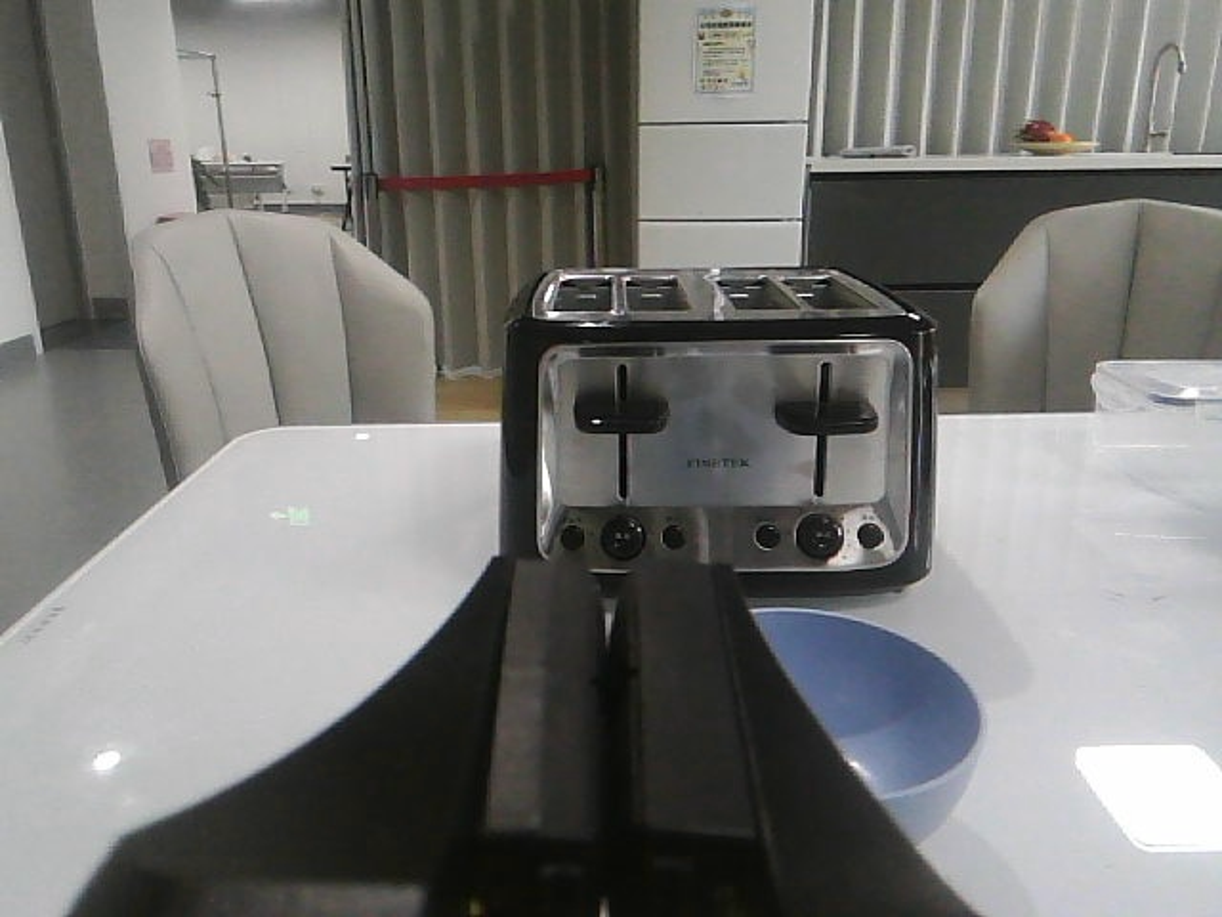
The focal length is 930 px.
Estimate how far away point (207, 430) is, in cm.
132.6
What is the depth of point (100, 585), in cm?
59.8
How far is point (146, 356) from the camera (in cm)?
126.7
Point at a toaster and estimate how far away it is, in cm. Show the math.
Location: (711, 415)
Edges: (503, 431), (934, 431)
Span in the image = 934 - 503 = 431 px
True span ≈ 24.7 cm
Depth = focal length * true span / span in the image = 930 * 24.7 / 431 = 53.3 cm
